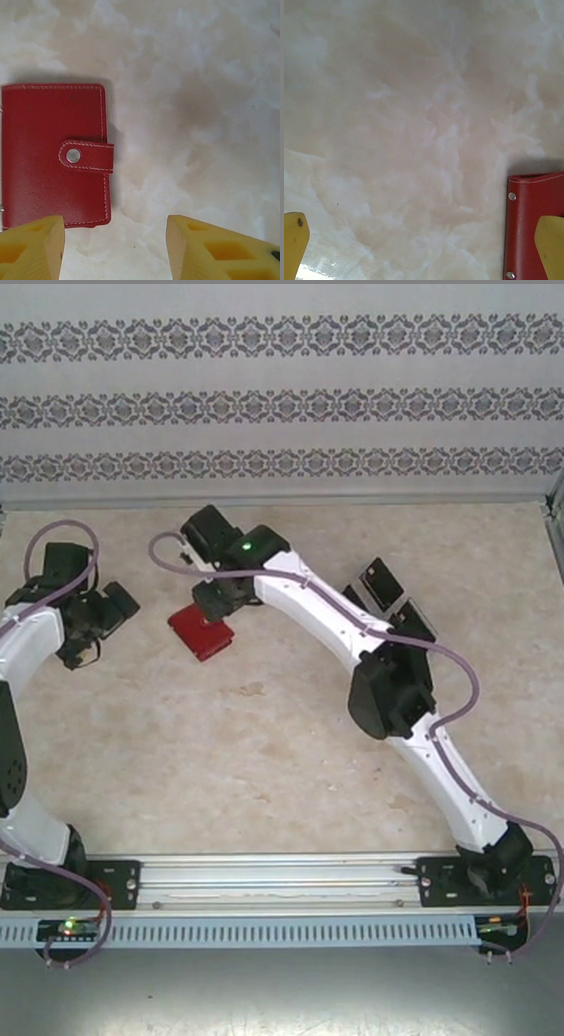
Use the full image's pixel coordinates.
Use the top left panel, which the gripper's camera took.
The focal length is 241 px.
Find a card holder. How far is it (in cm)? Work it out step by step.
Position in the image: (54, 156)
Edges: (1, 157), (113, 157)
Span in pixels = 113 − 1 = 112 px
Physical span ≈ 8.0 cm
Depth = focal length × physical span ÷ span in pixels = 241 × 8.0 ÷ 112 = 17.2 cm
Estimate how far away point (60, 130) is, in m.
0.17
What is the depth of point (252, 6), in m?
0.20
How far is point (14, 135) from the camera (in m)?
0.17
